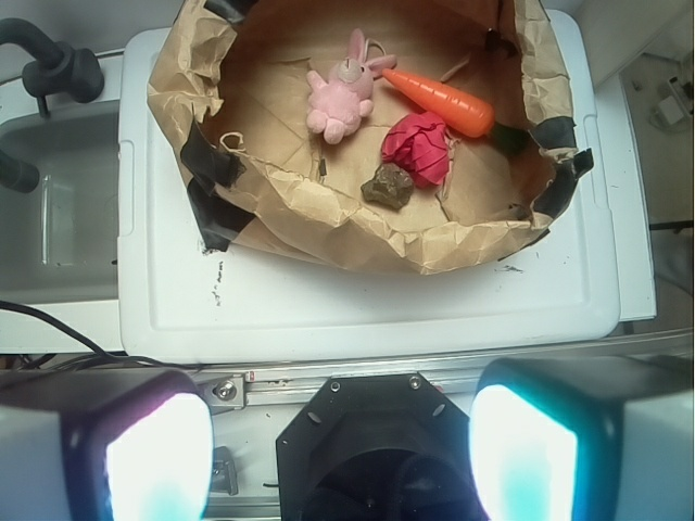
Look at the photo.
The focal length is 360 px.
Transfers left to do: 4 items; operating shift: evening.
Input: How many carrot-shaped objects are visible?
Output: One carrot-shaped object.
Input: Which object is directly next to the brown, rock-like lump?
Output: The brown, rock-like lump is next to a crumpled pink-red object.
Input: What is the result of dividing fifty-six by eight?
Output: Fifty-six divided by eight is seven.
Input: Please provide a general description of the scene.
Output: An open brown paper bag with black tape on its edges rests on a white surface and holds a pink toy rabbit, an orange carrot, a crumpled pink-red object and a brown, rock-like lump. A grey sink with a dark tap is at the left, and parts of the gripper with bright lights appear along the bottom.
Input: Which is the closer of the two, pixel (474, 61) or pixel (414, 241)?
Output: Pixel (414, 241)
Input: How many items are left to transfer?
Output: There are 4 items left to transfer.
